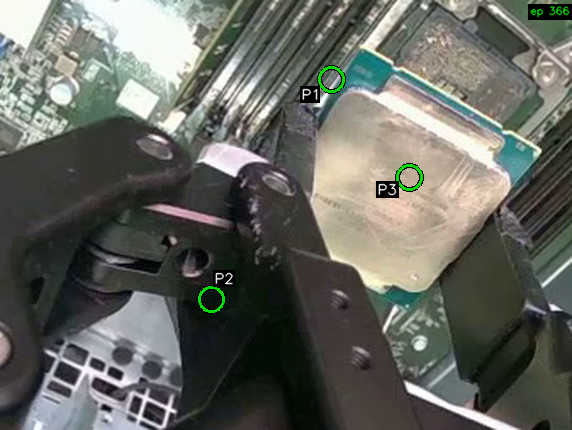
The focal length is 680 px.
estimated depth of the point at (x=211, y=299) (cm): 11.0
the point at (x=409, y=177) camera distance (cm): 14.1
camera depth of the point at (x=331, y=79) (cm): 25.7
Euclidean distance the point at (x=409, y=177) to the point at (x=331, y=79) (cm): 12.4
